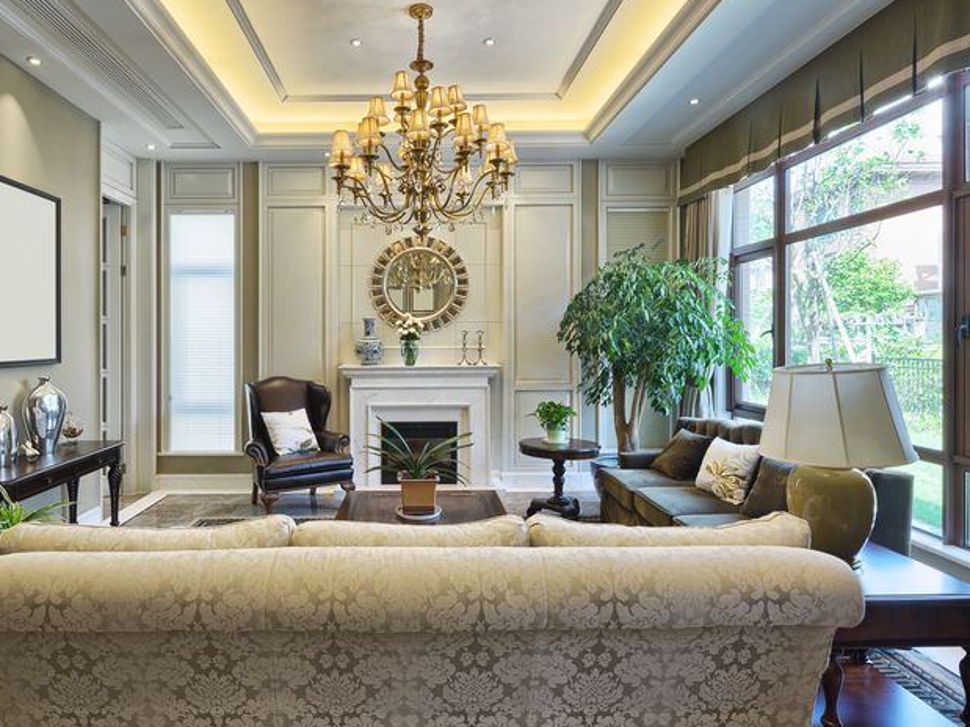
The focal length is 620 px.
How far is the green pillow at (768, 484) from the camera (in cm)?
300.0
